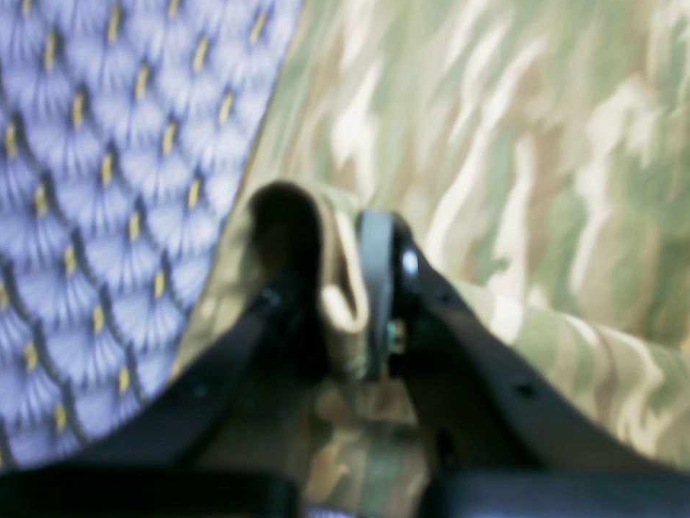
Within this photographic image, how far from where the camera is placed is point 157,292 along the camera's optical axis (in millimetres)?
171

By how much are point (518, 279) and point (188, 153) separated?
6.43 inches

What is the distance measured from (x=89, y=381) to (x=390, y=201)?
0.488ft

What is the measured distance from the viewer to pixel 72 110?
178 mm

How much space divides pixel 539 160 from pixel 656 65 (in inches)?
3.77

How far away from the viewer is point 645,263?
191 mm

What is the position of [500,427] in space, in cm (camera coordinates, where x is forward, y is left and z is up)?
(5.7, -2.3, -2.5)

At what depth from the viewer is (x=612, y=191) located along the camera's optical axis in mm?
195

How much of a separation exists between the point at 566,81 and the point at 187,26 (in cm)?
19.1

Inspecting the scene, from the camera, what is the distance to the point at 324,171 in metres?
0.184

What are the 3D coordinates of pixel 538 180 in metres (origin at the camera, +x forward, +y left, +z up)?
(0.194, -0.097, 0.039)

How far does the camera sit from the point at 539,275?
0.187 meters

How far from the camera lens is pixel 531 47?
0.675 feet

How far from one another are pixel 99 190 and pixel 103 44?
6.9 cm

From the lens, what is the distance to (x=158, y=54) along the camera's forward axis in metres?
0.186

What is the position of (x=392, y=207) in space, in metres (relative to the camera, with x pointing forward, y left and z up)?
(0.183, -0.022, 0.024)

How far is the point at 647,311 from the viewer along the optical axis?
0.188m

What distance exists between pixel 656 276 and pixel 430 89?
5.79 inches
